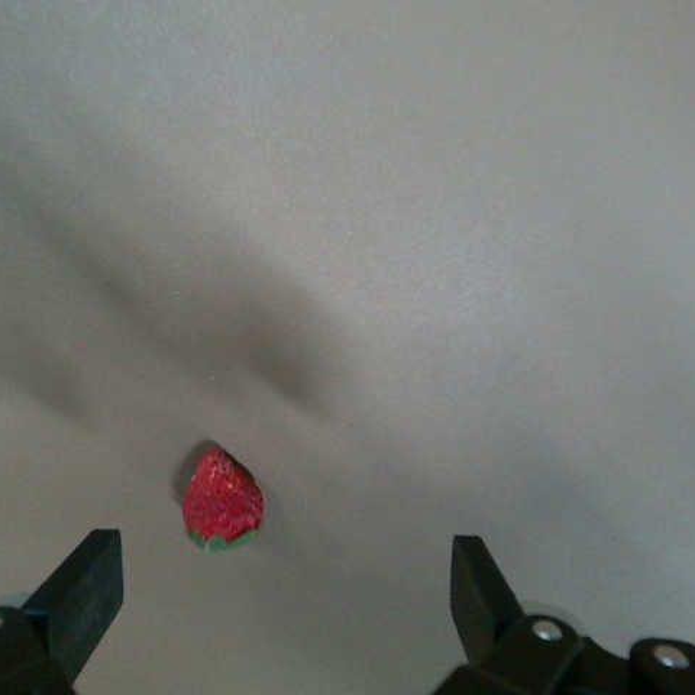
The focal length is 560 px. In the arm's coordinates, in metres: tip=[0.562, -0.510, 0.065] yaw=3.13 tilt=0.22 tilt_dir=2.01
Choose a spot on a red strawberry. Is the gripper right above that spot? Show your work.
Red strawberry: pixel (223, 500)
Spot straight below the gripper: (281, 457)
Gap right in the image: about -0.023 m
Gap up in the image: about -0.008 m
Image right, in the arm's axes = (cos(yaw), sin(yaw)) = (cos(3.13), sin(3.13)) = (-1.000, 0.012)
Image up, in the arm's axes = (-sin(yaw), cos(yaw)) = (-0.012, -1.000)
Move = gap right * image right + gap up * image up = -0.023 * (-1.000, 0.012) + (-0.008) * (-0.012, -1.000) = (0.023, 0.008) m
Target = tip + move = (0.562, -0.510) + (0.023, 0.008) = (0.585, -0.502) m
Length of the move = sqrt(0.023^2 + 0.008^2) = 0.024 m
Lined up (within 0.02 m)? 0.024 >= 0.02, so no
